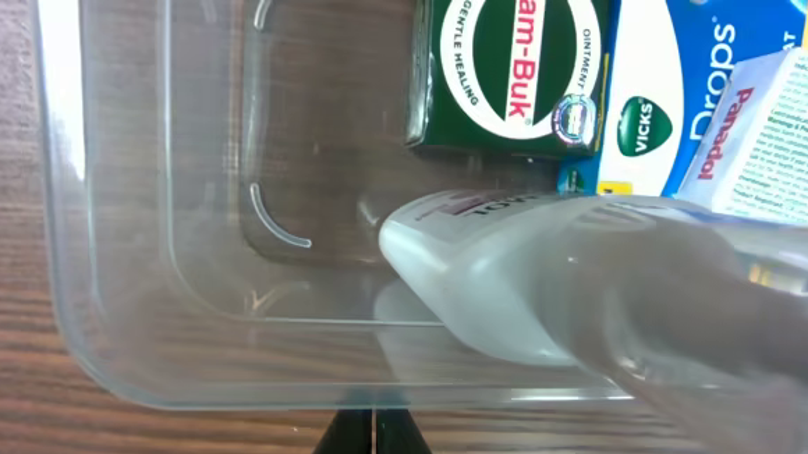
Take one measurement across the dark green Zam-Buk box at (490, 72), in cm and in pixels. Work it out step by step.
Real size ≈ 6.3 cm
Edges: (414, 67), (605, 80)
Apparent size = √((605 - 414)² + (80 - 67)²) = 191 px
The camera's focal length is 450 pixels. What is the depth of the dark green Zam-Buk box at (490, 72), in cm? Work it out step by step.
Depth = focal length · real size / apparent size = 450 · 6.3 / 191 = 14.8 cm
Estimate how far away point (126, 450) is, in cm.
17.9
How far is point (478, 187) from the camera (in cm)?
18.1
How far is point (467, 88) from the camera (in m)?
0.145
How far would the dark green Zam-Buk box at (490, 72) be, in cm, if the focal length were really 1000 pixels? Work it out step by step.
Depth = focal length · real size / apparent size = 1000 · 6.3 / 191 = 33.0 cm
